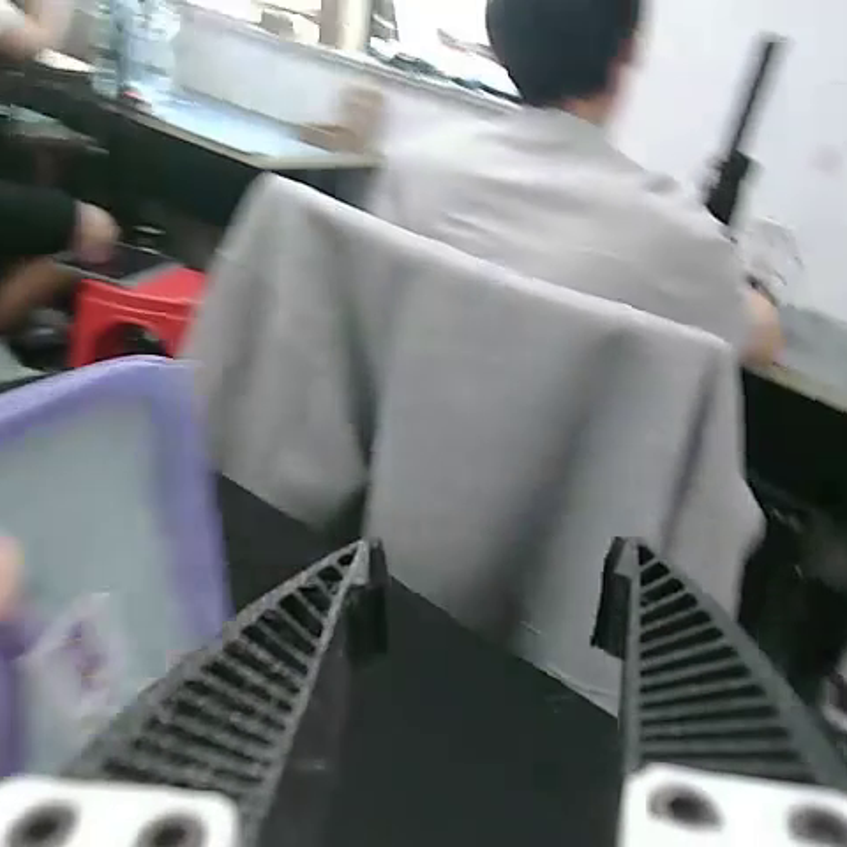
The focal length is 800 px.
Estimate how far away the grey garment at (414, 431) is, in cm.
77.8
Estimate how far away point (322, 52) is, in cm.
273.4
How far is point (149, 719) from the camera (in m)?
0.092
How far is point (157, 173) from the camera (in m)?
2.860
